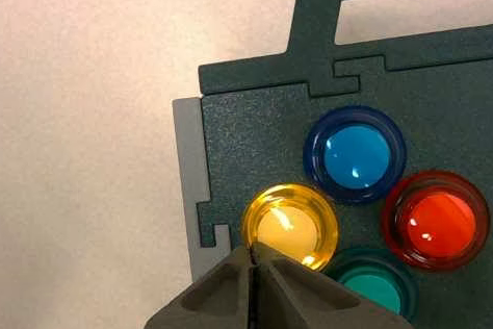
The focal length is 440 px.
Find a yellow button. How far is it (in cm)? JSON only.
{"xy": [290, 225], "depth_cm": 14.8}
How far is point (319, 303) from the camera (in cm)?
9.2
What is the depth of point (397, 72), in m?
0.143
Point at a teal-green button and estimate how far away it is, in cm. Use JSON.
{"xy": [373, 284], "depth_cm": 14.4}
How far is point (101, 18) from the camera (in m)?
0.247
